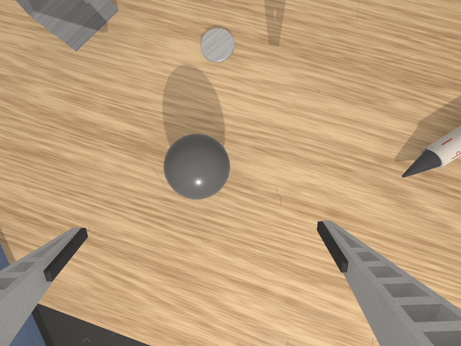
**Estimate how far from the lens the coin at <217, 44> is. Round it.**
Roughly 7 inches.

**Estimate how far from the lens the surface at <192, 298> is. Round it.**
Roughly 7 inches.

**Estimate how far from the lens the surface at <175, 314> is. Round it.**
Roughly 7 inches.

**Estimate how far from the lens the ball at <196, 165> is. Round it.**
Roughly 6 inches.

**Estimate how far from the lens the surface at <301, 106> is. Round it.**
Roughly 7 inches.

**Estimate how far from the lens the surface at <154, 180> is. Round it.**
Roughly 7 inches.

